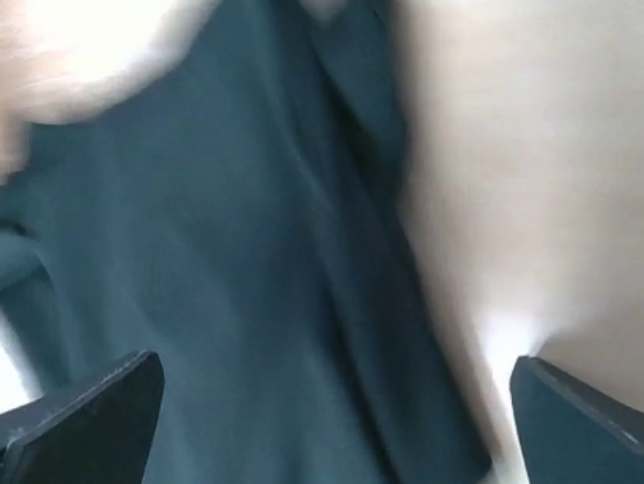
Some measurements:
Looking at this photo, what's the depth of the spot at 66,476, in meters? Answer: Depth: 0.100 meters.
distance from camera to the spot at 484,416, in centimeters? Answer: 16.2 centimeters, roughly.
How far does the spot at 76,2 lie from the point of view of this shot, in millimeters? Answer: Around 276 millimeters.
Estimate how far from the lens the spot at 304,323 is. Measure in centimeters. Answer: About 19.0 centimeters.
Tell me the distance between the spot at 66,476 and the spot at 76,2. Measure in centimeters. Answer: I'd say 23.4 centimeters.
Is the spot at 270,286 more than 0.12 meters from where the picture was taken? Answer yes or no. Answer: Yes.
